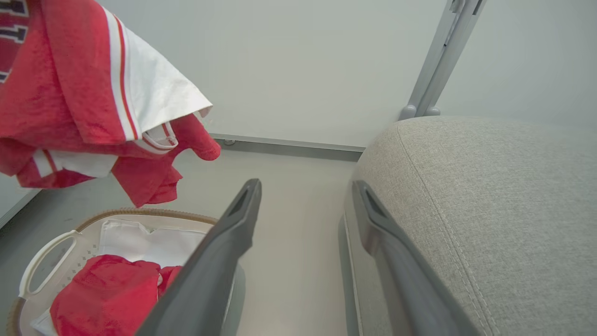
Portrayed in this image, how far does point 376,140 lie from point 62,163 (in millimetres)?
409

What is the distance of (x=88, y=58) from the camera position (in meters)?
0.16

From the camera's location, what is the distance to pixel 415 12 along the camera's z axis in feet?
1.62

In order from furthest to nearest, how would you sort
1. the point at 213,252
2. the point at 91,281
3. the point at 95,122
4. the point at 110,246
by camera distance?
the point at 110,246
the point at 91,281
the point at 95,122
the point at 213,252

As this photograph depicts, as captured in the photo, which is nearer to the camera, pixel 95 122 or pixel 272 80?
pixel 95 122

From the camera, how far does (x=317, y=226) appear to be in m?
0.60

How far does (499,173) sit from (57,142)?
0.44 metres

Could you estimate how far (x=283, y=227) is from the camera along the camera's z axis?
0.59 m

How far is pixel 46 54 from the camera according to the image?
155 millimetres

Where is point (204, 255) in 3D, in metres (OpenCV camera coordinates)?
(-0.028, 0.027, 0.069)

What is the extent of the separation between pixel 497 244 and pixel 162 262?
1.726 feet

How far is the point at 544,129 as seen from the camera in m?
0.34

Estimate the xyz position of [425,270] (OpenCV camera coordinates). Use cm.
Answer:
(3.5, 2.9, 6.2)

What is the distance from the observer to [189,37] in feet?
1.82

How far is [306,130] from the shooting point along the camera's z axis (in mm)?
716

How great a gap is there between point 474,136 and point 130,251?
0.63 metres

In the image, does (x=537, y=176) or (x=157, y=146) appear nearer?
(x=157, y=146)

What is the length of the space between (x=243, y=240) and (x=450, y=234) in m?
0.23

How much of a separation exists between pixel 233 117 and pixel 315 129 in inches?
10.09

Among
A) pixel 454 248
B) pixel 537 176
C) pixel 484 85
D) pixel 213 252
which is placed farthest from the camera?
pixel 484 85

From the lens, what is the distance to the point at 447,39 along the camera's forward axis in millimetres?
531

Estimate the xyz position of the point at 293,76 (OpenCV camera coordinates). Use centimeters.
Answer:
(-1.2, -24.1, 60.7)

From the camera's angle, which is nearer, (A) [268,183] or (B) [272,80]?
(B) [272,80]
